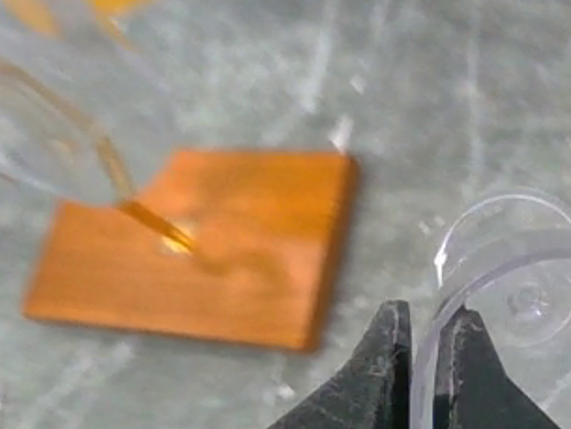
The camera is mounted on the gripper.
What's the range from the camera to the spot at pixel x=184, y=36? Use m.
Roughly 0.63 m.

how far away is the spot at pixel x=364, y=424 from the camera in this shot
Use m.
The camera is 0.09 m from the spot at pixel x=364, y=424.

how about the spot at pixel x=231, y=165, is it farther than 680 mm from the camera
No

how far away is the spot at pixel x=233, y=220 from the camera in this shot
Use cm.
I'd estimate 51 cm.

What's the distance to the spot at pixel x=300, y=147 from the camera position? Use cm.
Around 54 cm.

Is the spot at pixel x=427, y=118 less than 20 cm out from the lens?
No

